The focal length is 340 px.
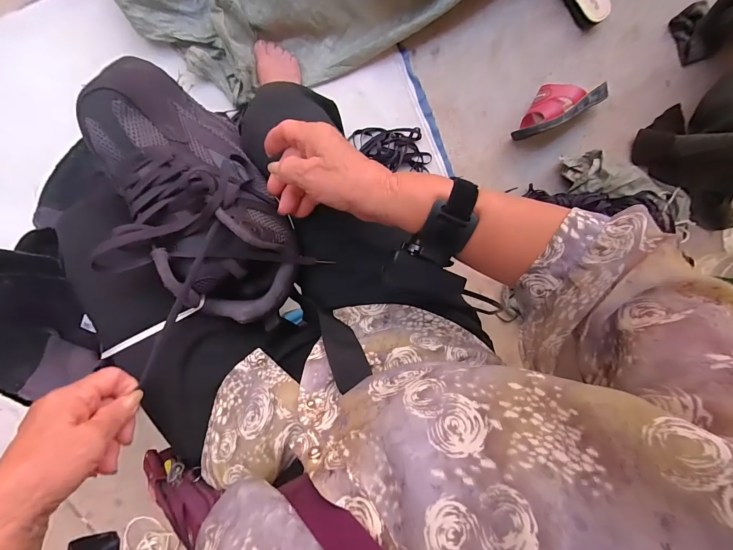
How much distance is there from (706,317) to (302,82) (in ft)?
2.493

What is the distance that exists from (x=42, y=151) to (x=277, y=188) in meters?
0.765

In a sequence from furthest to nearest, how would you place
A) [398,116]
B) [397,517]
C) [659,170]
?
[659,170] → [398,116] → [397,517]

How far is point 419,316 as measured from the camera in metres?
0.339

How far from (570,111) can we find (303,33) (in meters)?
0.593

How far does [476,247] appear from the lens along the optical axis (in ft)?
0.913

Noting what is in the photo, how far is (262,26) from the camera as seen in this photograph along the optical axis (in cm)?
67.8

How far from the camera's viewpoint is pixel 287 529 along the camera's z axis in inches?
7.10

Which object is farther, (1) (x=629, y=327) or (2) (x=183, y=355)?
(2) (x=183, y=355)

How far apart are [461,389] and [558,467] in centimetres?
5.9

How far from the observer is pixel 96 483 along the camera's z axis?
0.837m

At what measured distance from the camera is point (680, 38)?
0.852 meters

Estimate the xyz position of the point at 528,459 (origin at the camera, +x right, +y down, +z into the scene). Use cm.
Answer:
(7.9, 9.0, 16.4)

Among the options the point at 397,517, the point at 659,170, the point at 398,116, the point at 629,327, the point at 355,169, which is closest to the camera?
the point at 397,517

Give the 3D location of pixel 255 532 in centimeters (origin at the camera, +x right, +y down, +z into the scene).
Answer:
(-6.1, 14.2, 18.6)

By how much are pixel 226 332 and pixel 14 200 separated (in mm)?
763

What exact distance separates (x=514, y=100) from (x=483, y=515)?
2.863 feet

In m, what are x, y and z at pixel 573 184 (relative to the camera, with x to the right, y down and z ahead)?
(0.484, -0.212, 0.784)

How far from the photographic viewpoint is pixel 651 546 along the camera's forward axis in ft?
0.418

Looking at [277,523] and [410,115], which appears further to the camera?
[410,115]

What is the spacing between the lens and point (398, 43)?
29.11 inches

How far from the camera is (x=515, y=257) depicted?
256 mm

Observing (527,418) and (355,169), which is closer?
(527,418)
